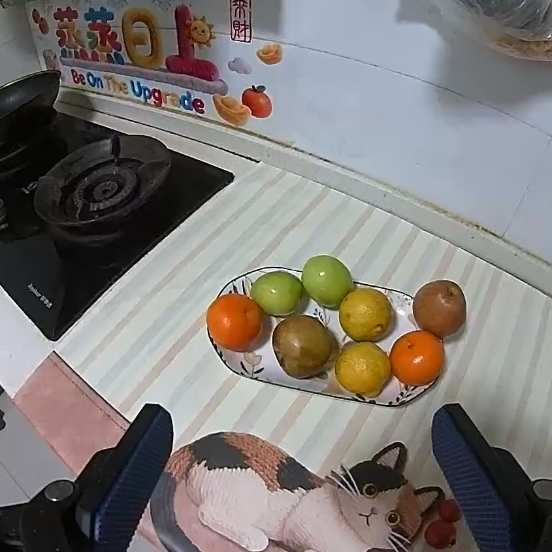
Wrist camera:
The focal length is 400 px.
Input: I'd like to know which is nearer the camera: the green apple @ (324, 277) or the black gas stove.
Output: green apple
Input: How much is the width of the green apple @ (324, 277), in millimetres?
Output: 59
